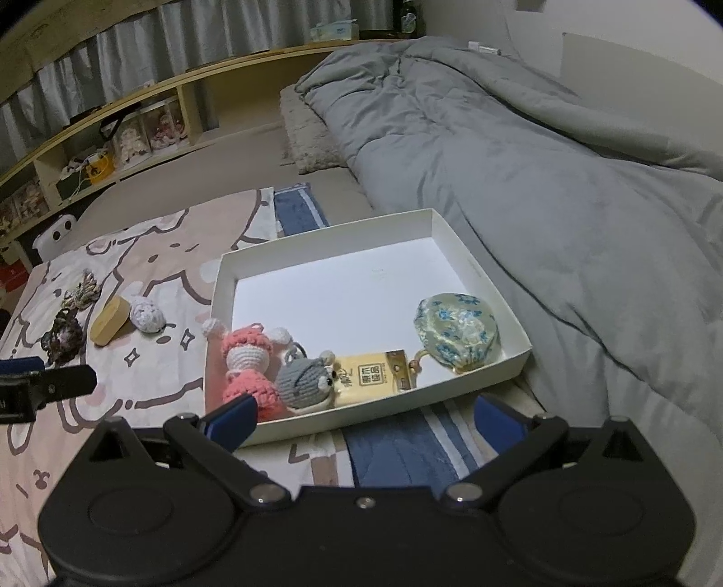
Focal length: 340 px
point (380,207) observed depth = 574 mm
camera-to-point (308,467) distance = 278 mm
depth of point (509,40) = 734 mm
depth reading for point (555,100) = 496 mm
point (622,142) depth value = 408 mm
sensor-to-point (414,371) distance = 340 mm
